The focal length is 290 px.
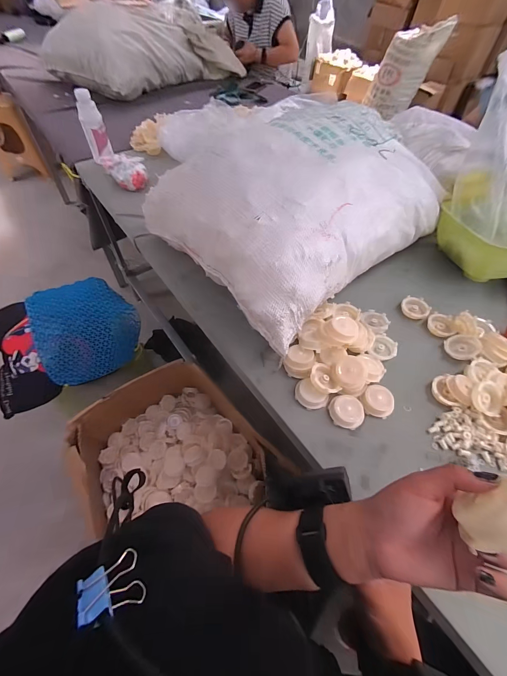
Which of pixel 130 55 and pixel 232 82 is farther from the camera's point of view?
pixel 232 82

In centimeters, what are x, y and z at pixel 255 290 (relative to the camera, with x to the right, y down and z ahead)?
(0.3, -8.0, 47.7)

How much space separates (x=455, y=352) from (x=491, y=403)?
0.110m

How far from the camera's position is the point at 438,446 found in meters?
0.466

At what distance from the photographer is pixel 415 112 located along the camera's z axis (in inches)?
31.22

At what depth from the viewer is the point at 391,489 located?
234 mm

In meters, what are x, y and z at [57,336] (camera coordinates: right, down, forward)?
(-0.540, -0.003, 0.786)

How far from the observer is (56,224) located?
1.766 metres

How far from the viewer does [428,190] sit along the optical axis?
24.23 inches

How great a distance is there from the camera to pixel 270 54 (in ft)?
5.108

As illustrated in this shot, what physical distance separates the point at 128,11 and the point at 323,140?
1.328 m

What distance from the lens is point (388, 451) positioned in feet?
1.536

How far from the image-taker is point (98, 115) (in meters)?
0.878

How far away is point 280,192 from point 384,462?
471 millimetres

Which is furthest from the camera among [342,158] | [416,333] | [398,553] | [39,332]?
[39,332]

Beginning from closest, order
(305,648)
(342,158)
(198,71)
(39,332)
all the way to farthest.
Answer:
(305,648)
(342,158)
(39,332)
(198,71)

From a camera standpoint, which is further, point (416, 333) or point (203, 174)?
point (416, 333)

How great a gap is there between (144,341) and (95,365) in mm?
407

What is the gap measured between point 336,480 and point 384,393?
0.830 feet

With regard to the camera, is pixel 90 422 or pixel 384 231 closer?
pixel 384 231

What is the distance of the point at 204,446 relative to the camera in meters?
0.847

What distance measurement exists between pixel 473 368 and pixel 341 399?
0.261 meters

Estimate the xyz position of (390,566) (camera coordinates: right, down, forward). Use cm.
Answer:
(10.5, 17.4, 21.8)
